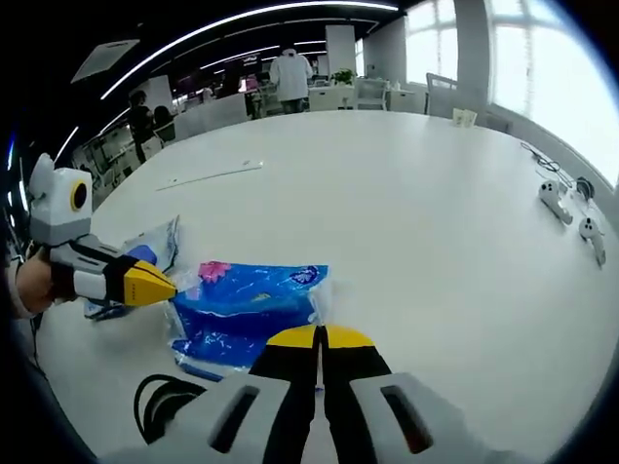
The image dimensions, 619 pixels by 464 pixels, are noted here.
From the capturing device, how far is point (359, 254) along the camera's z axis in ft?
0.65

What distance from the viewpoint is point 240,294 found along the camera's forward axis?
0.490ft

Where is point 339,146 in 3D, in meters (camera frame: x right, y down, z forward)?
(0.066, -0.190, 0.428)

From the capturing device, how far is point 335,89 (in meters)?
2.41

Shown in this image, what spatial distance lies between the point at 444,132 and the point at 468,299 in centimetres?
65.0

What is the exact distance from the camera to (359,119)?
0.64 metres

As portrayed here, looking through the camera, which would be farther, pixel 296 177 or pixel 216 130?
pixel 216 130

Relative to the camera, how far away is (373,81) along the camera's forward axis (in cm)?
221.8

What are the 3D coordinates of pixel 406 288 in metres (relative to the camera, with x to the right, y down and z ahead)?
(0.086, 0.050, 0.163)

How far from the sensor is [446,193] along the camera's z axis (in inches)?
10.37

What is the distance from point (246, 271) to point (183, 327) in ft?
0.25

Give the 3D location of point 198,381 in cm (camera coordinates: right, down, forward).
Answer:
(-9.2, 12.0, 11.5)

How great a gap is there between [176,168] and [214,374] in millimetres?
588

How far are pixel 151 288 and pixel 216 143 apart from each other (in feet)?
2.07

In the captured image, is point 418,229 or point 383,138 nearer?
point 418,229

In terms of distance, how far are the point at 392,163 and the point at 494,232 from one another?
0.22m

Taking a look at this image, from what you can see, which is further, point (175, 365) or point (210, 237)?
point (210, 237)

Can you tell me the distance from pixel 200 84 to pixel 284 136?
358.3 centimetres

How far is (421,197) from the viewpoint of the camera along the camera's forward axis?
0.26 m

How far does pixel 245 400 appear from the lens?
0.05 metres

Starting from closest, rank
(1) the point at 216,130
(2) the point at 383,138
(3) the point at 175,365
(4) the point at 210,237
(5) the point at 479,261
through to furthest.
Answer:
(3) the point at 175,365 < (5) the point at 479,261 < (4) the point at 210,237 < (2) the point at 383,138 < (1) the point at 216,130

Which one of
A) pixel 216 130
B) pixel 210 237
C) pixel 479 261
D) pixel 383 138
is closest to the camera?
pixel 479 261

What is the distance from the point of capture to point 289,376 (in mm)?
63
